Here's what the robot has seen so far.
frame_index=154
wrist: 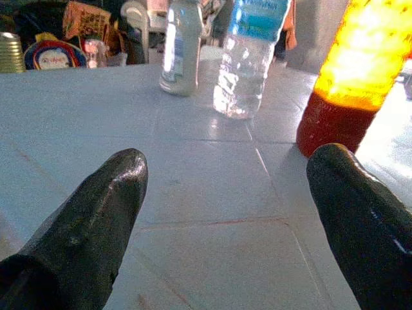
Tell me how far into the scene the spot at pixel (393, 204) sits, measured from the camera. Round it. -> 7 cm
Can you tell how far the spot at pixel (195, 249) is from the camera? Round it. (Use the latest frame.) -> 15 cm
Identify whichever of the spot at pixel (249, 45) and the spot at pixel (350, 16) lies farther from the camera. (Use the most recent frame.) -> the spot at pixel (249, 45)
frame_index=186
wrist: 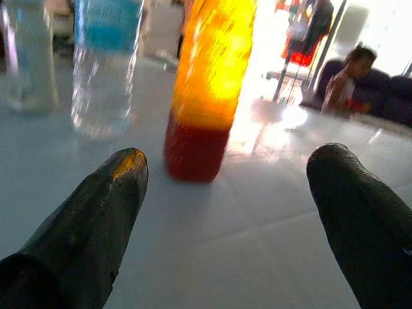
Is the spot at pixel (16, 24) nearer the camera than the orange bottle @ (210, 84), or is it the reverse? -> the orange bottle @ (210, 84)
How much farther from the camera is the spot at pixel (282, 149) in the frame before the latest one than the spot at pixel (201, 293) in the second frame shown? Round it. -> 13 cm
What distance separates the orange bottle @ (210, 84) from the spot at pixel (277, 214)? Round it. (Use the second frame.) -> 13 cm
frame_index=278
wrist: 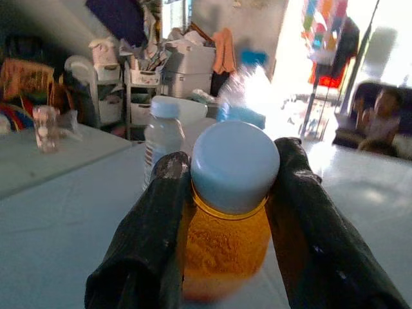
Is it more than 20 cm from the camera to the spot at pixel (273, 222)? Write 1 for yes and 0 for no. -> 0
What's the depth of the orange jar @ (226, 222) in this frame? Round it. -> 9 cm
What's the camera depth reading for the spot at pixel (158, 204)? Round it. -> 7 cm
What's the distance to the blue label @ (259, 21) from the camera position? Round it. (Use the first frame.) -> 27 cm
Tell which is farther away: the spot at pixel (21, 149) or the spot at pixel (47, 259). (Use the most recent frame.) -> the spot at pixel (21, 149)
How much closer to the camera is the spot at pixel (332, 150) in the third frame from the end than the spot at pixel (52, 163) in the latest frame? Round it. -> 87 cm
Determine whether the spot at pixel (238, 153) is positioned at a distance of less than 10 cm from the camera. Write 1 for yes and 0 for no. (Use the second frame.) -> 0
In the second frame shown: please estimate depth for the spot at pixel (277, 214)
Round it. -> 24 cm
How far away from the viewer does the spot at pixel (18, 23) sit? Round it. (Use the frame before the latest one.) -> 27 cm
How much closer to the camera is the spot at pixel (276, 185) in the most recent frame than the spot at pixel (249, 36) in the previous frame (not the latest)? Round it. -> 11 cm
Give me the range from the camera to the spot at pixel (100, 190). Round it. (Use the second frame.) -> 7 cm
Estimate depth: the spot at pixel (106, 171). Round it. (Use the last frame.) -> 43 cm
